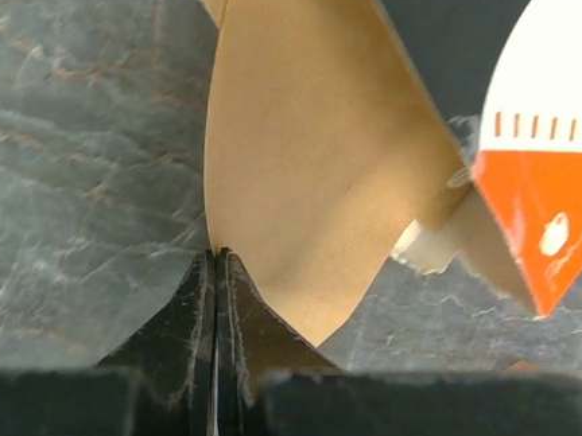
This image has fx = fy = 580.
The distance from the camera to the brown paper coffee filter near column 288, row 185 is 16.3 centimetres.
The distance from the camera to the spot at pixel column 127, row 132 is 13.9 centimetres.
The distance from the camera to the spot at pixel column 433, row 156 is 18.2 centimetres.
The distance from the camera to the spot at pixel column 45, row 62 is 12.4 centimetres.
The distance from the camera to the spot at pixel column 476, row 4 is 11.2 centimetres.
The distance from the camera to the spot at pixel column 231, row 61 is 14.2 centimetres.
